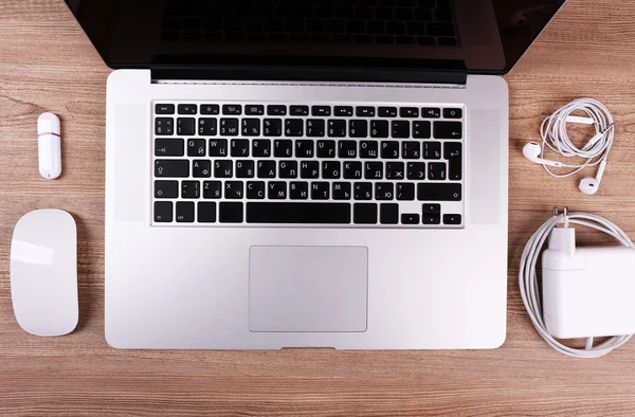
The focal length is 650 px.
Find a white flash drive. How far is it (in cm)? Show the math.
Pixel: (49, 145)
Edges: (47, 113), (51, 179)
Span in pixels = sqrt((51 - 47)^2 + (179 - 113)^2) = 66 px
Physical span: about 6.0 cm
Distance = focal length * physical span / span in pixels = 650 * 6.0 / 66 = 59.1 cm
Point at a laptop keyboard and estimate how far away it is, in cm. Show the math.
Pixel: (307, 165)
Edges: (152, 163), (464, 169)
Span in pixels = sqrt((464 - 152)^2 + (169 - 163)^2) = 312 px
Physical span: about 27.9 cm
Distance = focal length * physical span / span in pixels = 650 * 27.9 / 312 = 58.1 cm
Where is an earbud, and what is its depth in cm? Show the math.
Pixel: (536, 153)
Edges: (524, 146), (562, 165)
Span in pixels = sqrt((562 - 524)^2 + (165 - 146)^2) = 42 px
Physical span: about 3.9 cm
Distance = focal length * physical span / span in pixels = 650 * 3.9 / 42 = 60.4 cm
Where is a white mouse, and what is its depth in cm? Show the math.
Pixel: (44, 272)
Edges: (43, 210), (47, 334)
Span in pixels = sqrt((47 - 43)^2 + (334 - 210)^2) = 124 px
Physical span: about 11.2 cm
Distance = focal length * physical span / span in pixels = 650 * 11.2 / 124 = 58.7 cm
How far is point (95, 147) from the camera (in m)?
0.60
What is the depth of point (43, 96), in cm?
60.2
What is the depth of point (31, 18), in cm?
60.0
